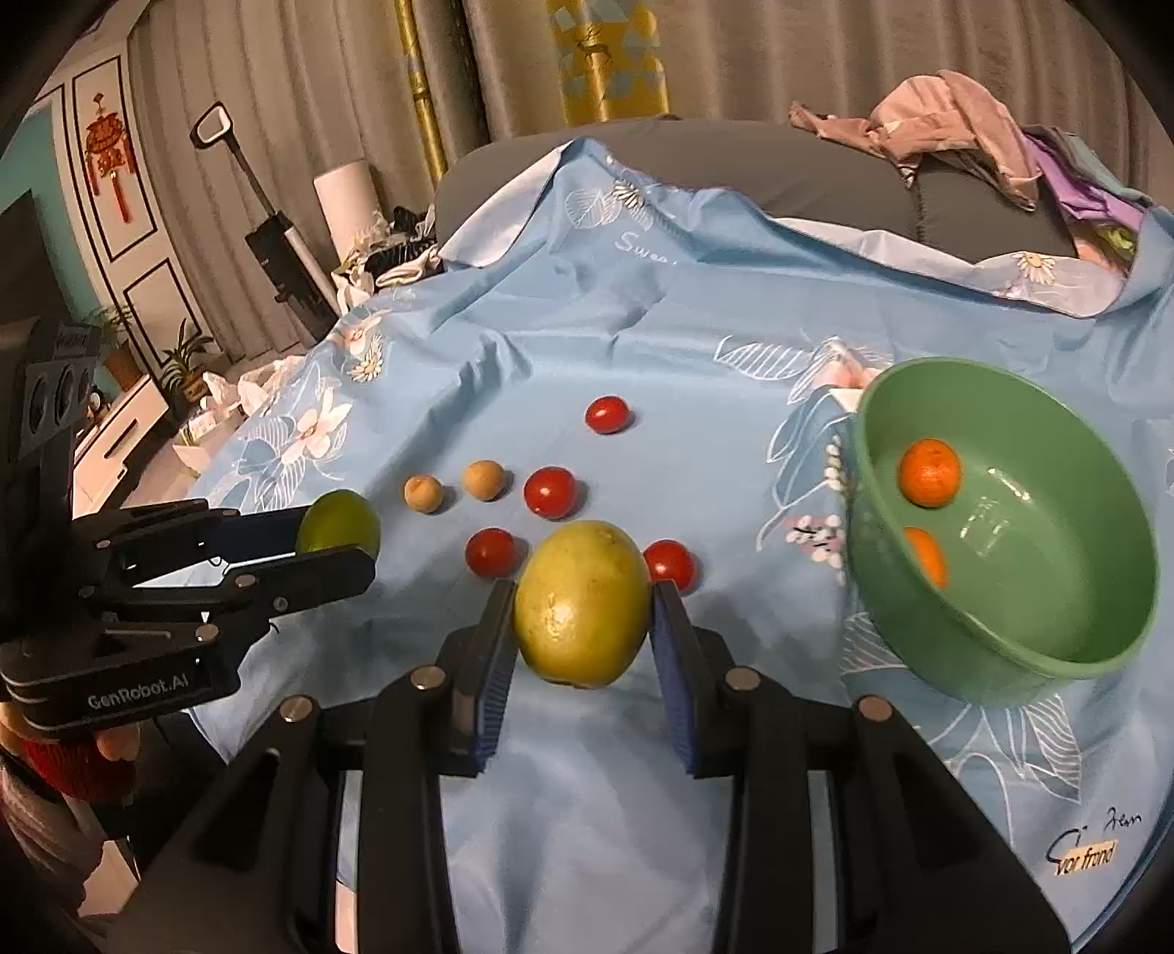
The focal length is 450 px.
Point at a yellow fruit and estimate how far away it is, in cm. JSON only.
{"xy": [585, 601], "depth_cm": 9.8}
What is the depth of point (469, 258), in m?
0.652
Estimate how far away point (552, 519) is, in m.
0.265
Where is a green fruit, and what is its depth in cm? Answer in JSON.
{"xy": [340, 518], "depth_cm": 14.4}
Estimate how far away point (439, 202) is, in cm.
65.9
